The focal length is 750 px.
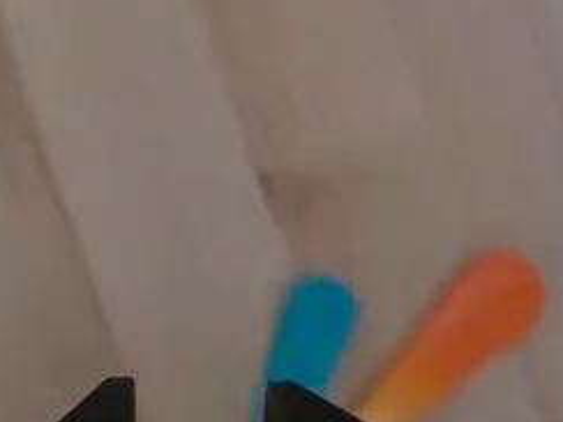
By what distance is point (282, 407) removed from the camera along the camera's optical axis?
96 mm

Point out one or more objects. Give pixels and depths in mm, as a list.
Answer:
- blue-handled utensil (314,330): 183 mm
- orange-handled utensil (460,340): 192 mm

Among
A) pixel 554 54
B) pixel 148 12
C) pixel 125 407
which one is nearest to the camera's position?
pixel 125 407

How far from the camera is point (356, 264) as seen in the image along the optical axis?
0.625 feet

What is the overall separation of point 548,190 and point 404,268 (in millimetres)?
44

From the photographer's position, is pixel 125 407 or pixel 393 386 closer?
pixel 125 407

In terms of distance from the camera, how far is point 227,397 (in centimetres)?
17.6

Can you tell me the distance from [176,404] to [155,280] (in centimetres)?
3.0

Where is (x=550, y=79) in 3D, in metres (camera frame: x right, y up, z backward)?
(0.068, 0.033, -0.214)

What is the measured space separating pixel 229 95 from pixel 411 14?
0.053 m

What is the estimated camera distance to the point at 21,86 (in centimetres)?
17.6

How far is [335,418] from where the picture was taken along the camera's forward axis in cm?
9.1

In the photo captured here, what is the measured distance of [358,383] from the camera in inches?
7.27

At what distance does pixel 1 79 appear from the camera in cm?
17.5

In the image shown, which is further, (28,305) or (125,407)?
(28,305)

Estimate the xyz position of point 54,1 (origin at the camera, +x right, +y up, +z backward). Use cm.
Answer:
(-5.6, 5.2, -18.2)

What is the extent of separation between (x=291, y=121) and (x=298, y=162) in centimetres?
1.1

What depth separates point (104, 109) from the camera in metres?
0.181
